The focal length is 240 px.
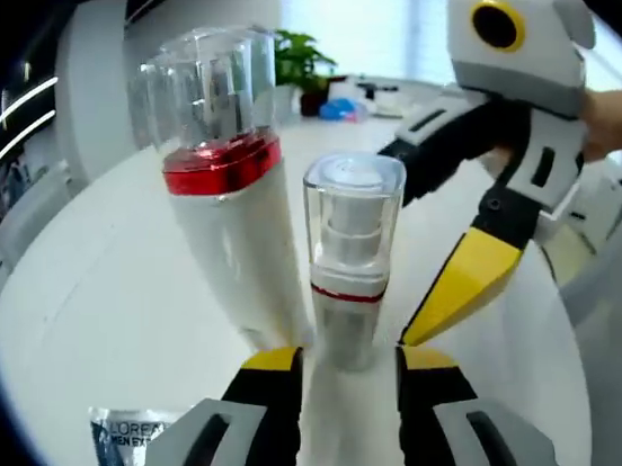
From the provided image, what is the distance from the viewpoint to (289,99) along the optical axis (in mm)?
726

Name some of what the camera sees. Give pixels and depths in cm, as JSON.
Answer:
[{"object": "small pump bottle", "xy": [348, 265], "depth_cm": 7.3}, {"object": "tall pump bottle", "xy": [225, 195], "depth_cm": 7.0}]

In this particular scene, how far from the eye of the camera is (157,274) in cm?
21.4

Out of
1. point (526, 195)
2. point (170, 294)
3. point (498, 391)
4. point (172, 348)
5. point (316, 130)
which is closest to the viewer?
point (526, 195)

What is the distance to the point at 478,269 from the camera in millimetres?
67

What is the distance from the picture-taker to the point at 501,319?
14.0 cm

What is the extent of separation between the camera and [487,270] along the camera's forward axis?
6.5 centimetres

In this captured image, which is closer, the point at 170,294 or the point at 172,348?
the point at 172,348

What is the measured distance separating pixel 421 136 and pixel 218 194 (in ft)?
0.318

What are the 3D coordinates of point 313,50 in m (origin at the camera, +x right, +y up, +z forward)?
(-0.014, 0.633, 0.651)

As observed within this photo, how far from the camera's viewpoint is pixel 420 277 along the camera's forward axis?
18.8 centimetres

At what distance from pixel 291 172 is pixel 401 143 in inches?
11.17

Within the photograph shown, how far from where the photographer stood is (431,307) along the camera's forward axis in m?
0.077

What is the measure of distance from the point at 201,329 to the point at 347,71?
2.169 meters

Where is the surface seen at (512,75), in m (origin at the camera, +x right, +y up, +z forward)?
(0.092, 0.079, 0.064)

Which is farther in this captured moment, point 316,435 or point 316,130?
point 316,130

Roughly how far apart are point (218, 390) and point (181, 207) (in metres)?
0.123

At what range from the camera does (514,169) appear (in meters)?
0.072
